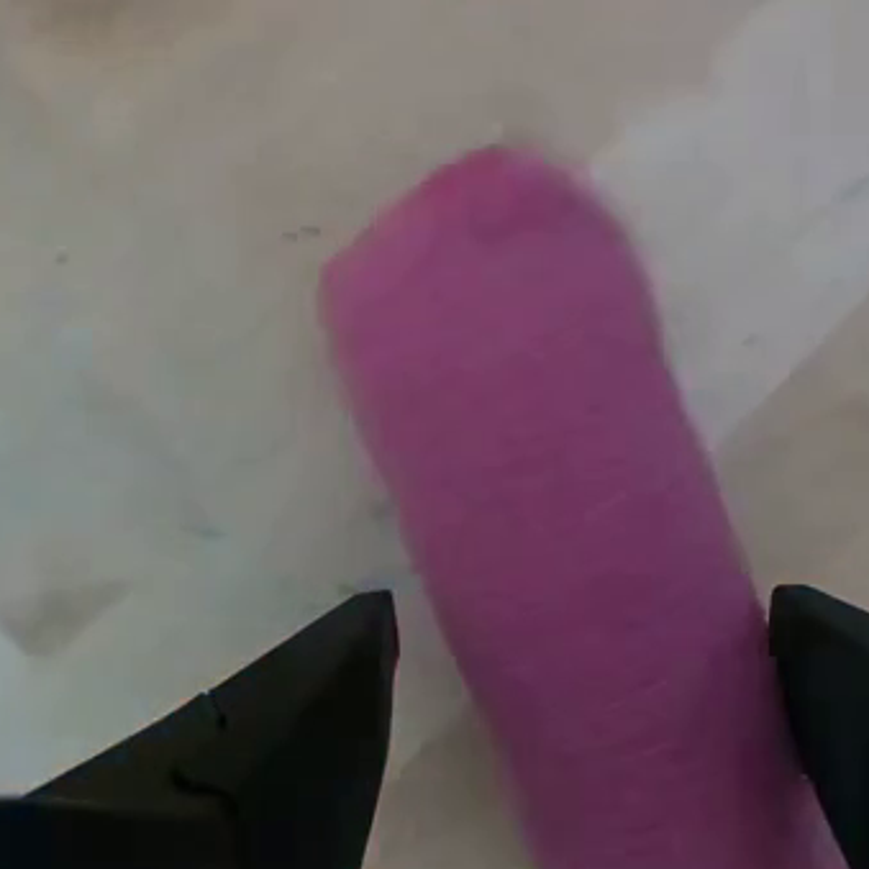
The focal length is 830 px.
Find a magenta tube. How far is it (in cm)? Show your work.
Location: (565, 565)
Endpoints: (439, 617), (726, 516)
Size in the image = √((726 − 439)² + (617 − 516)²) = 304 px
Real size ≈ 4.2 cm
Depth = focal length × real size ÷ size in the image = 830 × 4.2 ÷ 304 = 11.5 cm
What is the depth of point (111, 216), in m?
0.115
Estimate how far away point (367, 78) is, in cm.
12.1
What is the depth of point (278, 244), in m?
0.118
